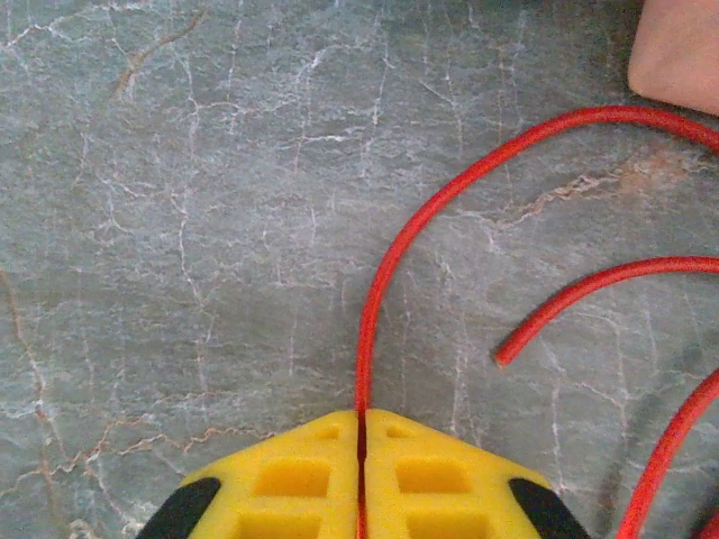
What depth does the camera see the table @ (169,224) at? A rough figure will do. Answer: Maybe 0.10 m.
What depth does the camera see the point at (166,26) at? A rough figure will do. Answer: Maybe 0.11 m.
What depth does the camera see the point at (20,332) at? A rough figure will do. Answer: Maybe 0.10 m.
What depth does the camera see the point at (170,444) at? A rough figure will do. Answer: Maybe 0.10 m.
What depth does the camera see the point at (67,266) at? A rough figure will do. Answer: Maybe 0.10 m.
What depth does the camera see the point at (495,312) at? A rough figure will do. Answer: Maybe 0.10 m.
